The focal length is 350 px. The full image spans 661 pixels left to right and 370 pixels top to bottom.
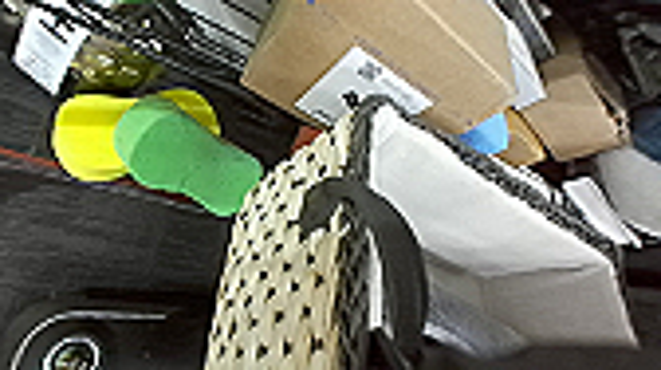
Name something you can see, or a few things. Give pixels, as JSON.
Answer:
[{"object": "basket", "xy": [293, 289]}]

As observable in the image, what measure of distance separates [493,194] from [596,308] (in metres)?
0.205

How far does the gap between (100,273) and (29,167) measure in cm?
22.0

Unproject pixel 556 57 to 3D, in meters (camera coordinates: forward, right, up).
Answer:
(0.458, 0.301, 0.180)

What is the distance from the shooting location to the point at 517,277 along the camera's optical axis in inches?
17.34

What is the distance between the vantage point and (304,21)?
0.747 feet

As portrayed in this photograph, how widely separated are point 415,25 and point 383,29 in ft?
0.065

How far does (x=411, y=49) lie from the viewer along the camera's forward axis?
0.237 metres

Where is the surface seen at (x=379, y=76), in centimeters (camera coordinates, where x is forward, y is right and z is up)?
(25.7, 3.9, 8.6)

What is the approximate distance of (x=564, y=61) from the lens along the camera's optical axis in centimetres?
44.4

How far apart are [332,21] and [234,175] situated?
38.7 centimetres

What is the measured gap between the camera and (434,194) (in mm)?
328

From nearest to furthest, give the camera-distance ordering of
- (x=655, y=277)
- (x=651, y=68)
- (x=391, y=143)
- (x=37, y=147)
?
1. (x=391, y=143)
2. (x=651, y=68)
3. (x=37, y=147)
4. (x=655, y=277)

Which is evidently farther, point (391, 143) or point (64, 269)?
point (64, 269)

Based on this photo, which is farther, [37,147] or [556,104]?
[37,147]

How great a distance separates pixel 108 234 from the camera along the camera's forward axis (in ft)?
2.246

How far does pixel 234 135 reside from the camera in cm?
83.9

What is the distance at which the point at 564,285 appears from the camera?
0.409m
